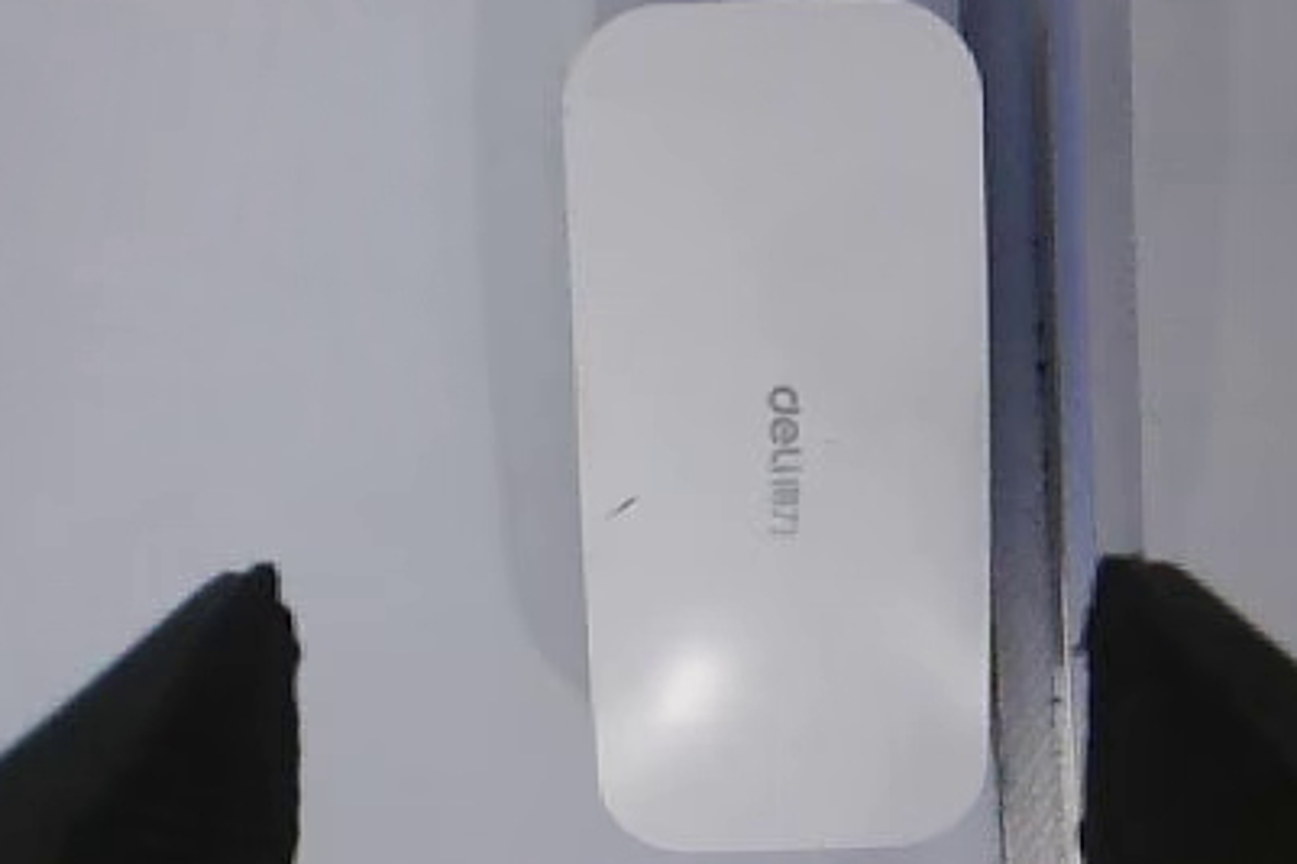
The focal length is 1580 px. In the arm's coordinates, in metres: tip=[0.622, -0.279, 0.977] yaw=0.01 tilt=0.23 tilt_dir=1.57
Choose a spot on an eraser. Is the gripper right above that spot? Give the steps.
Eraser: at (777, 428)
Where the gripper would land: (670, 349)
Gap right in the image ~ 0.016 m
Gap up in the image ~ -0.012 m
Image right, in the arm's axes = (cos(yaw), sin(yaw)) = (cos(0.01), sin(0.01)) = (1.000, 0.010)
Image up, in the arm's axes = (-sin(yaw), cos(yaw)) = (-0.010, 1.000)
Move = gap right * image right + gap up * image up = 0.016 * (1.000, 0.010) + (-0.012) * (-0.010, 1.000) = (0.016, -0.012) m
Goal = tip + move = (0.622, -0.279) + (0.016, -0.012) = (0.638, -0.291) m
Length of the move = sqrt(0.016**2 + (-0.012)**2) = 0.02000 m
Lined up (within 0.02 m)? 0.02000 >= 0.02, so no
